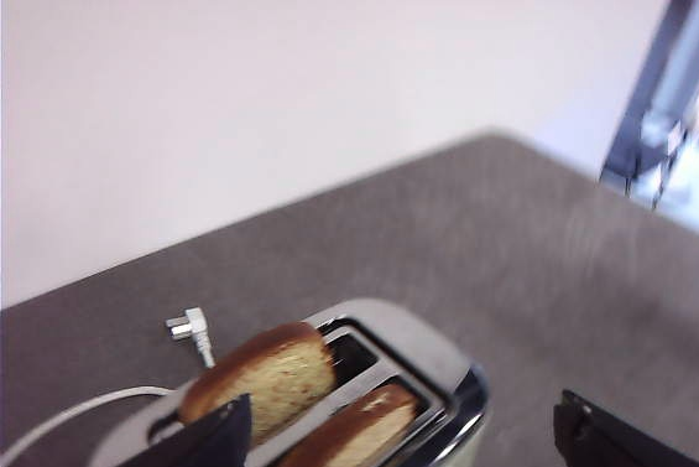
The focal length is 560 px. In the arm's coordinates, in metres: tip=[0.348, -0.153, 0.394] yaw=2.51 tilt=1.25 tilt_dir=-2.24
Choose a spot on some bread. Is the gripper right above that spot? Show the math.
Bread: at (334, 455)
Going straight down, the gripper lands: below the picture
Offset right in the picture ~ -0.025 m
Offset up in the picture ~ 0.113 m
Picture right, in the arm's axes = (cos(yaw), sin(yaw)) = (cos(2.51), sin(2.51)) = (-0.807, 0.590)
Picture up, in the arm's axes = (-sin(yaw), cos(yaw)) = (-0.590, -0.807)
Move = offset right * picture right + offset up * picture up = -0.025 * (-0.807, 0.590) + 0.113 * (-0.590, -0.807) = (-0.046, -0.106) m
New position = tip + move = (0.348, -0.153) + (-0.046, -0.106) = (0.302, -0.259) m
Length of the move = sqrt((-0.046)**2 + (-0.106)**2) = 0.116 m
Lined up (within 0.02 m)? 0.116 >= 0.02, so no
